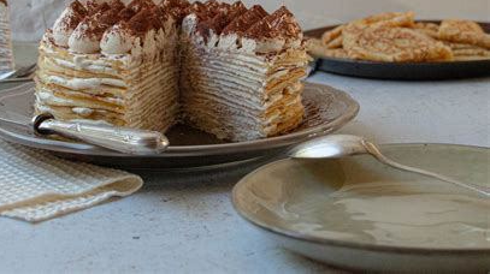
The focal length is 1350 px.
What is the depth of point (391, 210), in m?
0.89
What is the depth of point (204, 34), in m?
1.11
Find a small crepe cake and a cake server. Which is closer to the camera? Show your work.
Small crepe cake: pixel (175, 70), depth ≈ 114.4 cm
Cake server: pixel (70, 129), depth ≈ 99.3 cm
Compare the depths: 99.3 < 114.4
Closer: cake server
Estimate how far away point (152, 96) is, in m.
1.09
